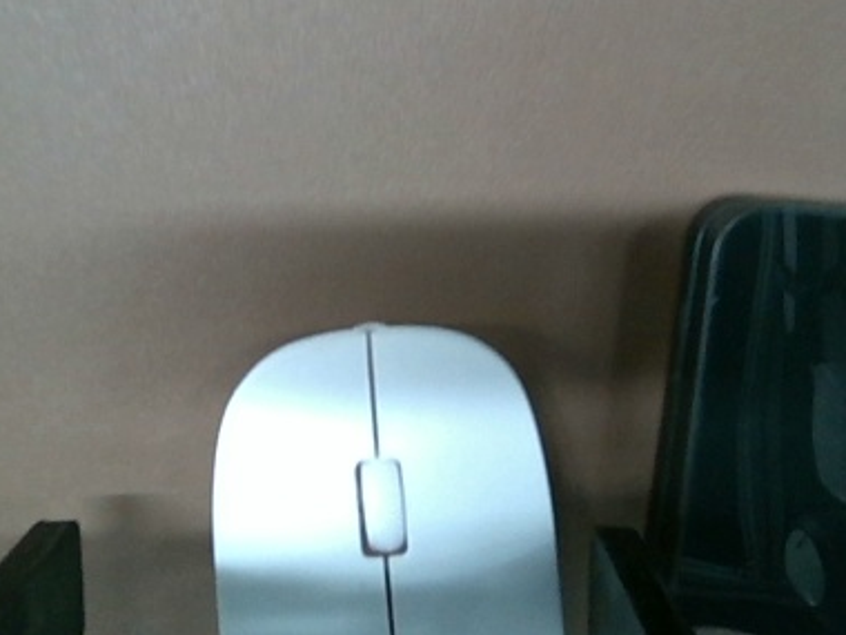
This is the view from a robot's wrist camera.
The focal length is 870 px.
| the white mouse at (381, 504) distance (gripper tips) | 3 centimeters. |
